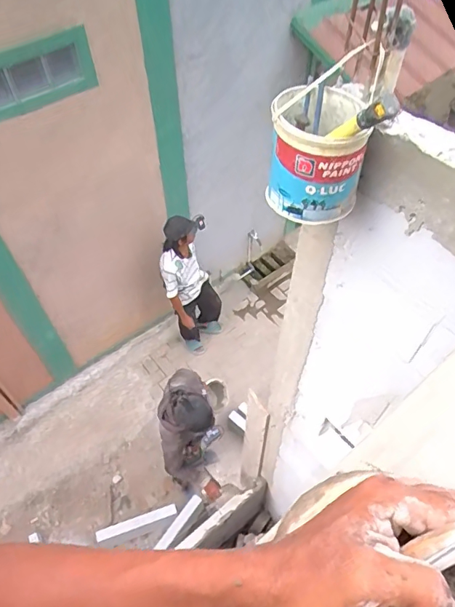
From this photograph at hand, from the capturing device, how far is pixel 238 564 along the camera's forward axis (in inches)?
9.96

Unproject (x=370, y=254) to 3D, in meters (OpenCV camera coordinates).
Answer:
(0.336, -0.115, 1.098)

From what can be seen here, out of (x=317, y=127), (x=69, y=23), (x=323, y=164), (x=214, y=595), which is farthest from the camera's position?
(x=69, y=23)

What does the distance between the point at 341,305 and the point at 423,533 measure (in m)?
1.10

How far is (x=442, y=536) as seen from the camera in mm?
234

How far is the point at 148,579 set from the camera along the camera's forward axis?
10.26 inches

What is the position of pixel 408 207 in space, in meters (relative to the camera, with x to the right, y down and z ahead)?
(0.350, -0.186, 0.901)

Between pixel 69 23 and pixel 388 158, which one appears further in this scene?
pixel 69 23

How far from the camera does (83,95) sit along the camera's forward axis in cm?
242.8

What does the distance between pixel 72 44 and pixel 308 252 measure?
153.3 centimetres

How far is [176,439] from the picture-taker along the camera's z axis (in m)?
2.64

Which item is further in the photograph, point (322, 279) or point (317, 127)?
point (322, 279)

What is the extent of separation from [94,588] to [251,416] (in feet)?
7.06

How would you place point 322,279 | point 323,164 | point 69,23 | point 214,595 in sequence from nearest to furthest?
point 214,595 → point 323,164 → point 322,279 → point 69,23

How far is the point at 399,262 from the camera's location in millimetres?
1041

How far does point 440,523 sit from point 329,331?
1210 millimetres

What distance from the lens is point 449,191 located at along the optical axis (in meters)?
0.81

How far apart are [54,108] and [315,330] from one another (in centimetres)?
172.7

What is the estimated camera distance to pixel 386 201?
94.6 cm

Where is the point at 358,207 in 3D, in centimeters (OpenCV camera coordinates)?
(28.5, -20.9, 101.3)

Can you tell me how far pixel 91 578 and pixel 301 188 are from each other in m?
0.73

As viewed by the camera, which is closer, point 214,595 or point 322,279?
point 214,595

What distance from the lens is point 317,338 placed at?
1.48 meters
